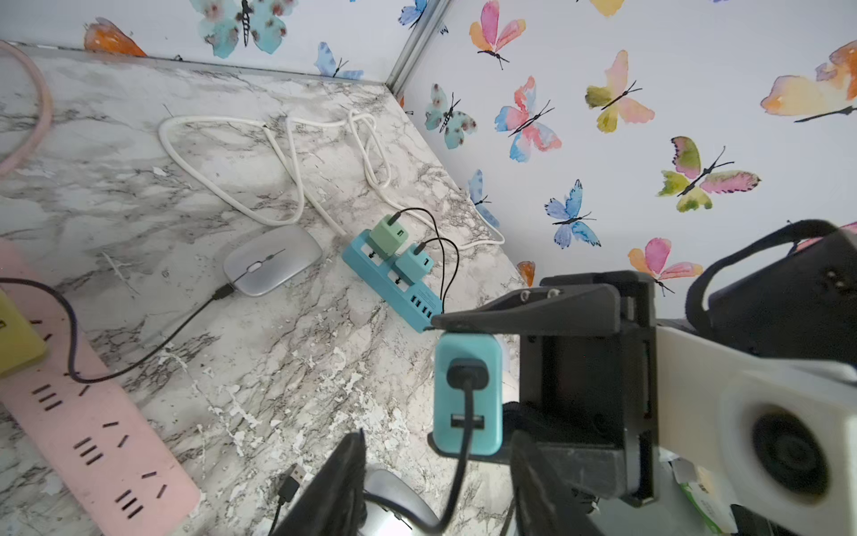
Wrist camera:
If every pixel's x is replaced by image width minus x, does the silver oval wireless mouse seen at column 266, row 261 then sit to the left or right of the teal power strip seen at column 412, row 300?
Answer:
right
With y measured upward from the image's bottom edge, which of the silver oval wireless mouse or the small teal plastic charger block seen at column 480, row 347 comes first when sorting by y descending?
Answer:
the silver oval wireless mouse
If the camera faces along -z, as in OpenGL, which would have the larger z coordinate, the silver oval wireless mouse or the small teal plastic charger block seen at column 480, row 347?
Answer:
the small teal plastic charger block
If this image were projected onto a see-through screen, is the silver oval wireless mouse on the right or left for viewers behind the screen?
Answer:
right
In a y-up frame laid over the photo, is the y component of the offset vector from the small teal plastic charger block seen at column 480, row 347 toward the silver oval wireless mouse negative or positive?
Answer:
positive
